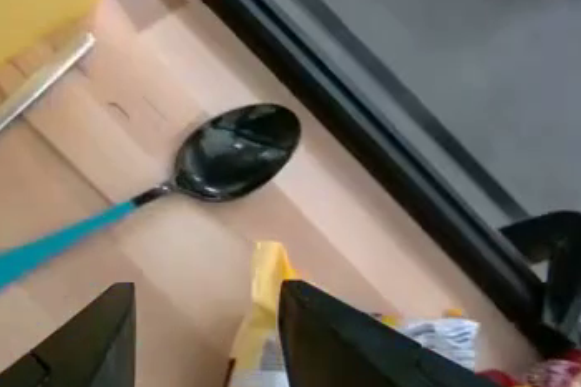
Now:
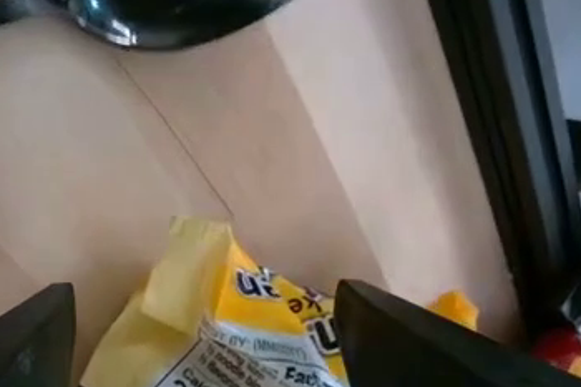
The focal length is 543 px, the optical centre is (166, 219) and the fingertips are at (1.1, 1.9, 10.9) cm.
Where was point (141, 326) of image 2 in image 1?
[255, 316]
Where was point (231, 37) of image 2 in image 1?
[263, 188]
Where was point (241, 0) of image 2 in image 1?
[264, 164]
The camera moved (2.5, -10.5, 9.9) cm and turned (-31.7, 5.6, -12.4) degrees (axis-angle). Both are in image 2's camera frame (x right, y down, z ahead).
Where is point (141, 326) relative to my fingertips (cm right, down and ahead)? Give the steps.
In image 1: (255, 316)
Lens distortion: small
Corrected for the turn = (255, 316) rotated by (31.7, -5.6, 12.4) degrees = (214, 20)
Shift in y = 20 - 326 = -306 px
Pixels from centre = 20 - 219 = -199 px
Depth = (focal length * move down - pixels from centre * move ahead) / shift = (543 * (-10.5) - (-199) * 9.9) / (-306) = (-5701.5 - (-1970.1)) / (-306) = -3731.4 / (-306) = 12.2 cm
Right of the camera = (x - centre x) * depth / focal length = (141 - 166) * 12.2 / 543 = -0.6 cm
Down from the camera = (y - centre y) * depth / focal length = (326 - 219) * 12.2 / 543 = 2.4 cm
From the fingertips = (right, down, depth) - fingertips = (-0.6, 2.4, 12.2) - (1.1, 1.9, 10.9) = (-1.7, 0.5, 1.3) cm
Would the fingertips close on that exact spot? maybe
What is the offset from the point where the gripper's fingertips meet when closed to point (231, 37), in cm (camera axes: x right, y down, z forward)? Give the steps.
In image 1: (263, 188)
Lens distortion: small
Corrected for the turn = (263, 188) rotated by (31.7, -5.6, 12.4) degrees = (264, -132)
Shift in y = -132 - 37 = -169 px
Pixels from centre = -132 - 219 = -351 px
Depth = (focal length * move down - pixels from centre * move ahead) / shift = (543 * (-10.5) - (-351) * 9.9) / (-169) = (-5701.5 - (-3474.9)) / (-169) = -2226.6 / (-169) = 13.2 cm
Right of the camera = (x - centre x) * depth / focal length = (231 - 166) * 13.2 / 543 = 1.6 cm
Down from the camera = (y - centre y) * depth / focal length = (37 - 219) * 13.2 / 543 = -4.4 cm
From the fingertips = (right, down, depth) - fingertips = (1.6, -4.4, 13.2) - (1.1, 1.9, 10.9) = (0.5, -6.3, 2.3) cm
Would the fingertips close on that exact spot? no
